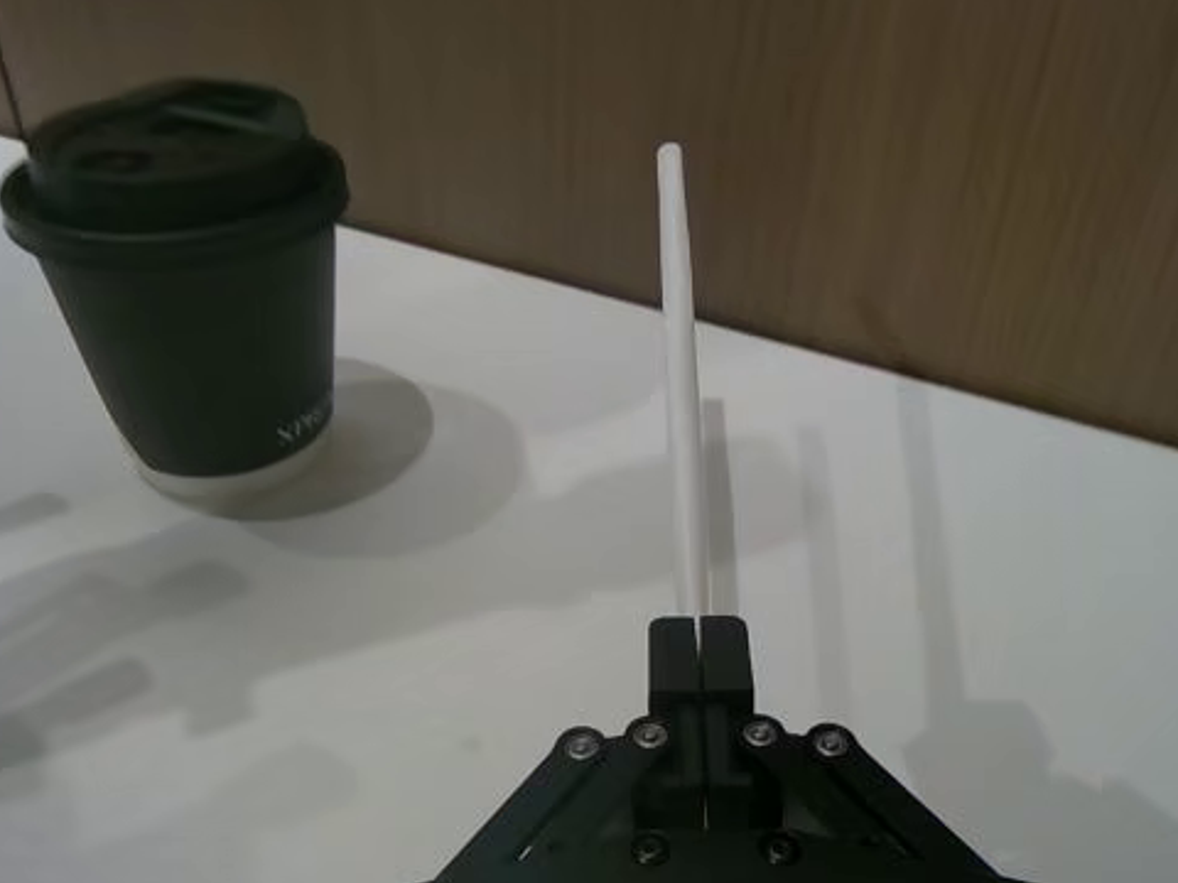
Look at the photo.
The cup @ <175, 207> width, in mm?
82 mm
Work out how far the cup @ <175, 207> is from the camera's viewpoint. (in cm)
24 cm
